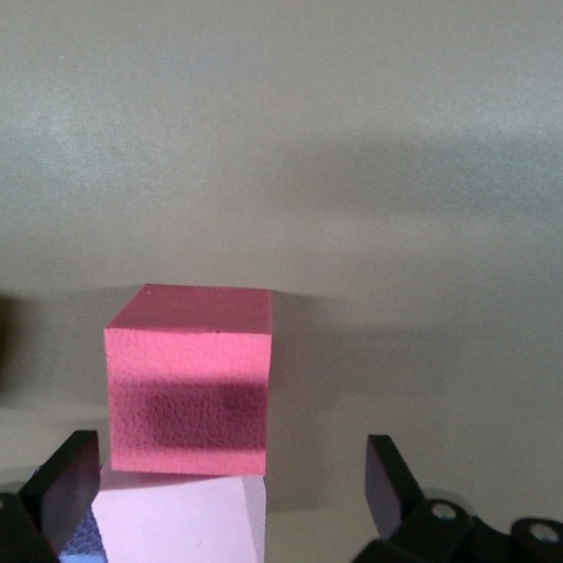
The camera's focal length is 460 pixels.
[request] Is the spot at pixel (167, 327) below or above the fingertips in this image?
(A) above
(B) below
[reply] A
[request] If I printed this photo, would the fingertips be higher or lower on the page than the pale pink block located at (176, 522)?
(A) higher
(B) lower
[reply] A
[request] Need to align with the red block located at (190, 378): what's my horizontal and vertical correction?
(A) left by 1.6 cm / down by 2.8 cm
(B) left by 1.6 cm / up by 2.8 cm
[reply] B
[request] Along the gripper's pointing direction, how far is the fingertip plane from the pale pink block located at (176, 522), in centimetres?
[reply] 1.8 cm
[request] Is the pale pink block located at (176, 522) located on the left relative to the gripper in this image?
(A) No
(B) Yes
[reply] B
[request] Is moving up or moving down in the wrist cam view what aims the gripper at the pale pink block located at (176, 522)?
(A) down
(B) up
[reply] A
